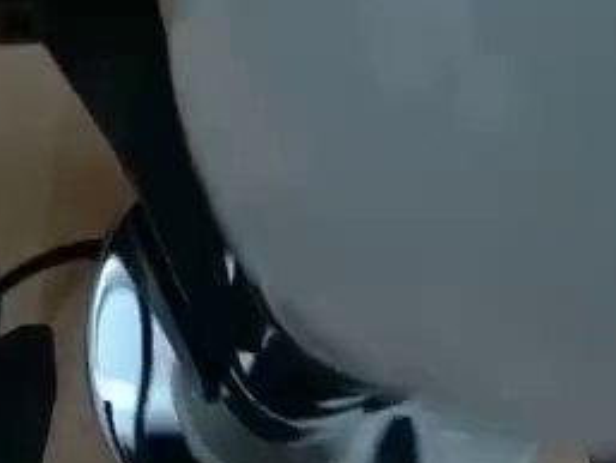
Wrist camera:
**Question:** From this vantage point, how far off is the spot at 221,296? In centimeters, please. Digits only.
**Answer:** 14.0

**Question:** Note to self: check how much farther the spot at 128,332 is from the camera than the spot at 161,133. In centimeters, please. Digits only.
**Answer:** 3.9

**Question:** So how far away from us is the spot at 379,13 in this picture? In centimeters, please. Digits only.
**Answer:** 5.2

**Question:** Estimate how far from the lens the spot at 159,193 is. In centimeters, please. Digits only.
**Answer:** 12.7

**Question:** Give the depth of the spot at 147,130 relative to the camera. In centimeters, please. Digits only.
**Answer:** 12.5

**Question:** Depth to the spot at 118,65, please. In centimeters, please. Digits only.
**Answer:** 12.2

